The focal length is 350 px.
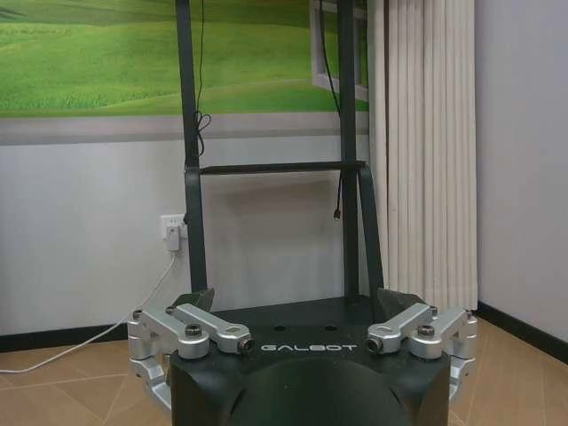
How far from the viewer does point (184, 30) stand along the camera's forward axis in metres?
1.02

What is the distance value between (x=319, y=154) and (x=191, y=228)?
568 millimetres

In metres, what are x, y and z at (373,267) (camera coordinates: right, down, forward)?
(0.283, 0.155, 1.039)

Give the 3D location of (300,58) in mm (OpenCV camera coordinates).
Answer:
(75, -558, 1215)

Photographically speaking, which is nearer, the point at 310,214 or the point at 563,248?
the point at 563,248

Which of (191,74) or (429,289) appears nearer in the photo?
(191,74)

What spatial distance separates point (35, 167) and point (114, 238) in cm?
33.7

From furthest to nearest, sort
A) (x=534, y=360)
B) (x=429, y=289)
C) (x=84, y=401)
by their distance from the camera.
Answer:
1. (x=429, y=289)
2. (x=534, y=360)
3. (x=84, y=401)

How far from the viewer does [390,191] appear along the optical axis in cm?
117.3

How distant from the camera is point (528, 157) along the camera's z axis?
3.438ft

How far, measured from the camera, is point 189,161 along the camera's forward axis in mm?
1057

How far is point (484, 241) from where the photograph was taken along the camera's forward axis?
1245 millimetres

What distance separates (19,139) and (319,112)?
3.271 ft

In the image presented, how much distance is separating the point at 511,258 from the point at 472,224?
0.543 feet

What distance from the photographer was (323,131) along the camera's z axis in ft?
4.14

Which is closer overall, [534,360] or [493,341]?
[534,360]

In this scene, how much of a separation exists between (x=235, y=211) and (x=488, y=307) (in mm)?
982

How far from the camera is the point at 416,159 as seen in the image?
117.8cm

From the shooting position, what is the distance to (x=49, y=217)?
1143 mm

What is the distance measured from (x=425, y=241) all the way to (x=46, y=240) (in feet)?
4.26

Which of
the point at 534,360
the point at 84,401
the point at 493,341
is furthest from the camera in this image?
the point at 493,341

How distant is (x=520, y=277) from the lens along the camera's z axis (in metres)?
1.11

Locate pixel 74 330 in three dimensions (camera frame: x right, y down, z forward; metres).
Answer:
(-0.710, 0.398, 1.190)
